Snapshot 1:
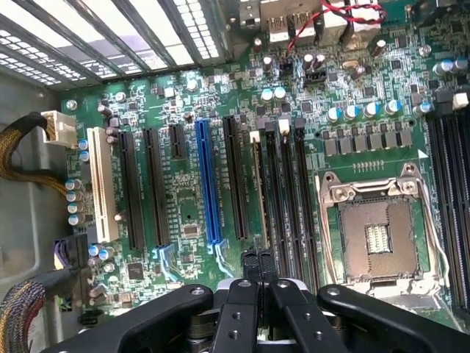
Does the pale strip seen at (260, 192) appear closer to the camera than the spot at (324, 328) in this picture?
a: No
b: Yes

a: No

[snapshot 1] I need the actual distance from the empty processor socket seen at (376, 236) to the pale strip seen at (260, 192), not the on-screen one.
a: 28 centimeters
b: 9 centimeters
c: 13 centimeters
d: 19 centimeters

b: 9 centimeters

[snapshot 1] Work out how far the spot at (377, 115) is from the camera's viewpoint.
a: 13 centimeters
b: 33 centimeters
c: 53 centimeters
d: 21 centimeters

d: 21 centimeters

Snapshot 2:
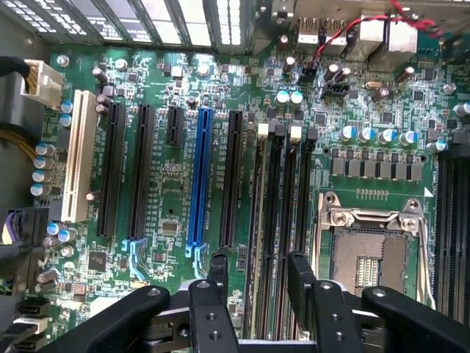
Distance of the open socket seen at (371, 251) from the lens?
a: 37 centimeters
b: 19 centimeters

b: 19 centimeters

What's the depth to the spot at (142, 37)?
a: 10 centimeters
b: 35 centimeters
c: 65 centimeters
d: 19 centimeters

d: 19 centimeters

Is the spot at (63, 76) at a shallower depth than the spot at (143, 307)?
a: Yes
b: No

b: No

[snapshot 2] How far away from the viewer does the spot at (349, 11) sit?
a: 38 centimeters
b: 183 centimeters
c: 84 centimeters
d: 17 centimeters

d: 17 centimeters

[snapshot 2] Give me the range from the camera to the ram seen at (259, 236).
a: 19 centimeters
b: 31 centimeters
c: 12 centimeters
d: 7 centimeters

a: 19 centimeters

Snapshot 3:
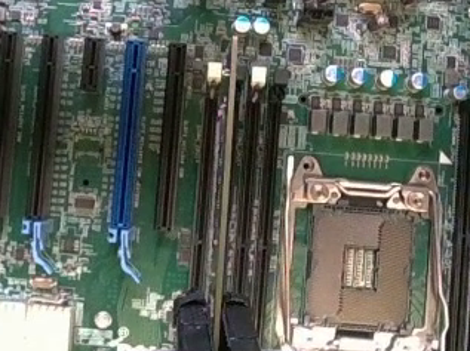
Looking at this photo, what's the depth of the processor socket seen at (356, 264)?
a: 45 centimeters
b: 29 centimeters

b: 29 centimeters

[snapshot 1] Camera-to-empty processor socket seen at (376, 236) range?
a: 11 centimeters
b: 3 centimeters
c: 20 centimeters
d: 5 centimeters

c: 20 centimeters

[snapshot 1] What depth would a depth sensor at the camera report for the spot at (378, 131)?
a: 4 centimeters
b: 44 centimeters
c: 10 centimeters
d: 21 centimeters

d: 21 centimeters

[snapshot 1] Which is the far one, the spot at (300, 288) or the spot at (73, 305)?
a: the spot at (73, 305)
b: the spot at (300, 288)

a: the spot at (73, 305)

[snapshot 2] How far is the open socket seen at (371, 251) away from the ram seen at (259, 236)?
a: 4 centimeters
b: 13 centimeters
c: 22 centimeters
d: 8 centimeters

d: 8 centimeters

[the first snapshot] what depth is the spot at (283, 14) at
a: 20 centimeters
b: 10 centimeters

a: 20 centimeters

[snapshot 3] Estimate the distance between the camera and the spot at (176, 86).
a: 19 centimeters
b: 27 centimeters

b: 27 centimeters

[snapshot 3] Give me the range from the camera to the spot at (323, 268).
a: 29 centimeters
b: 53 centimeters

a: 29 centimeters

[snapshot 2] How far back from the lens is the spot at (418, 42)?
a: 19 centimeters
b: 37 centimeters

a: 19 centimeters

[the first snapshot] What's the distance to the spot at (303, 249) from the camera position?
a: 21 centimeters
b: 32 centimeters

a: 21 centimeters

